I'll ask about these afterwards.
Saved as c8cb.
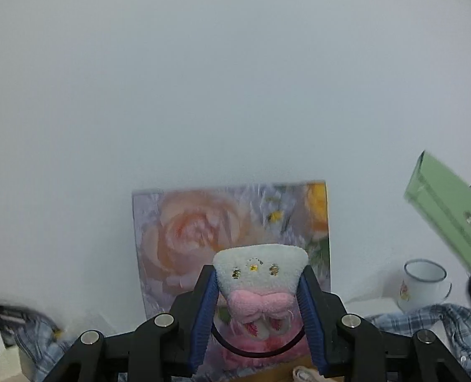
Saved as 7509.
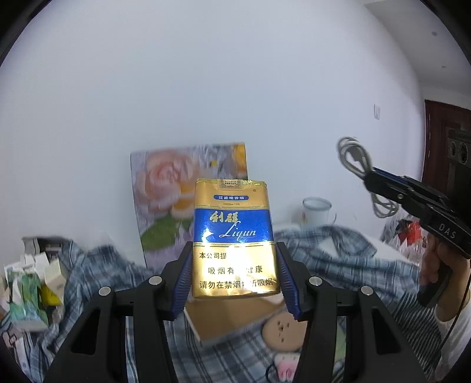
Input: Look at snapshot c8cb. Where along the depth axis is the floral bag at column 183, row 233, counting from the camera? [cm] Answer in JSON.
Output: {"value_cm": 35}
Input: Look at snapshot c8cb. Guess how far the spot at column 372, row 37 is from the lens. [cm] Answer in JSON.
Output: {"value_cm": 41}
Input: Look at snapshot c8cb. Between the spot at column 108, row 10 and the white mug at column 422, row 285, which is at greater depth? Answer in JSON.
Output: {"value": "white mug at column 422, row 285"}
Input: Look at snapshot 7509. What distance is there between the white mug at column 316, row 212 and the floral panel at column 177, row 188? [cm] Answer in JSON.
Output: {"value_cm": 42}
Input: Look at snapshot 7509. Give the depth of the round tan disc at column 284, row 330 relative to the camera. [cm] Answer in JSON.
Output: {"value_cm": 24}
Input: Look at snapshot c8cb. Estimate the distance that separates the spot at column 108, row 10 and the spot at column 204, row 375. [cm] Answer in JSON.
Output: {"value_cm": 60}
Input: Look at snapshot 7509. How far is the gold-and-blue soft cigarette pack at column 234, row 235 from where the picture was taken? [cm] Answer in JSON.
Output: {"value_cm": 11}
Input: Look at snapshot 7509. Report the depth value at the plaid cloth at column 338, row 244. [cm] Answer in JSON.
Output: {"value_cm": 47}
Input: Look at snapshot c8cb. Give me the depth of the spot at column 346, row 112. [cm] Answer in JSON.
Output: {"value_cm": 43}
